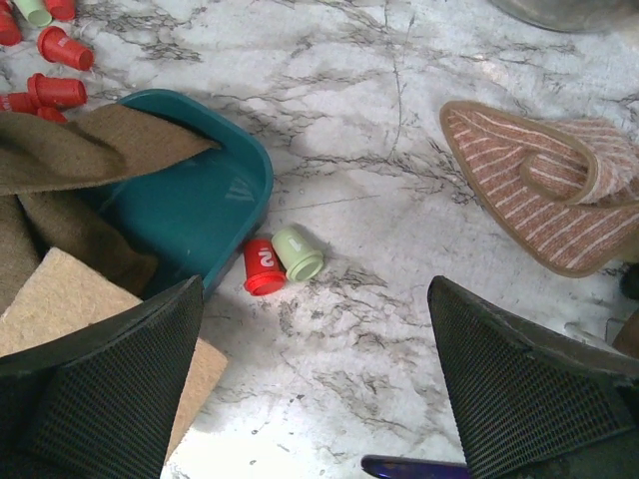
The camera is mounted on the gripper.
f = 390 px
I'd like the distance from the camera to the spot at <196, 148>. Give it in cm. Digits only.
34.5
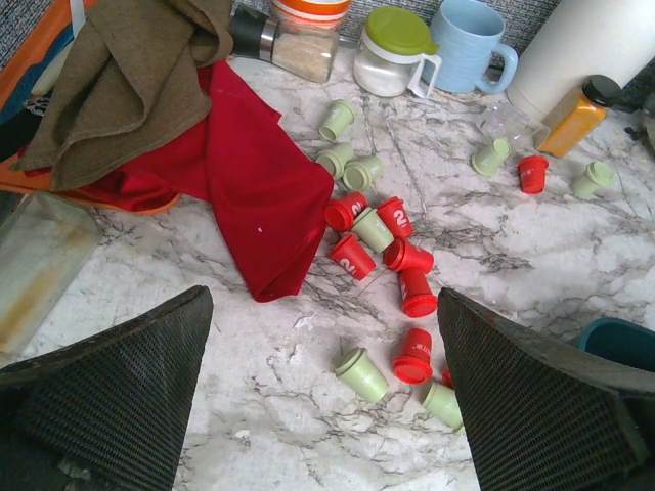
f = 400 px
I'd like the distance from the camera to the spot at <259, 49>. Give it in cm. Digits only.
50.1
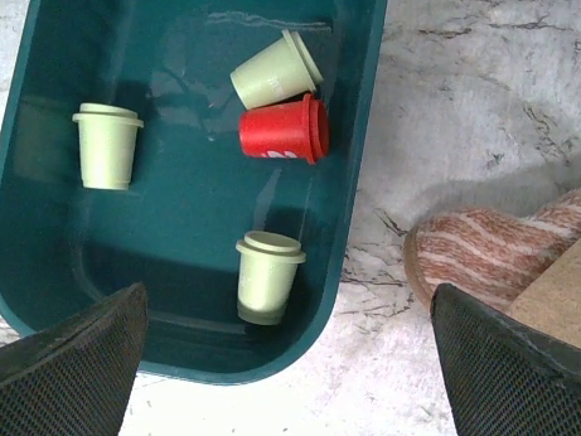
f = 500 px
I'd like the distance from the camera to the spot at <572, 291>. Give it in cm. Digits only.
22.4
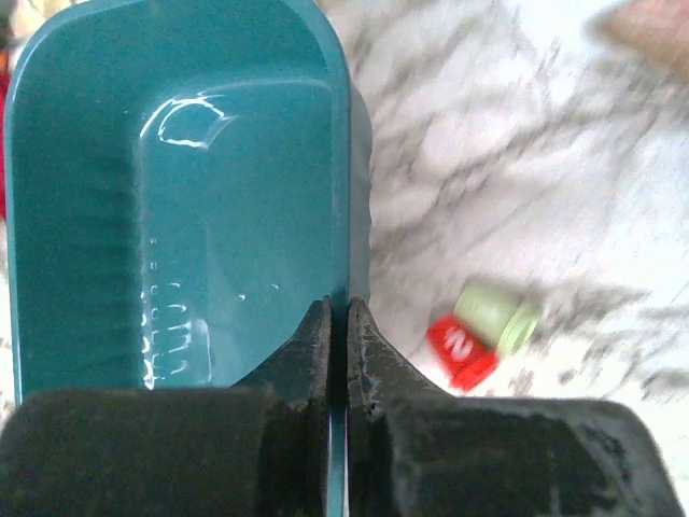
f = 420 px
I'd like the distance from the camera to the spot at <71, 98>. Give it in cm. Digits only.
20.7
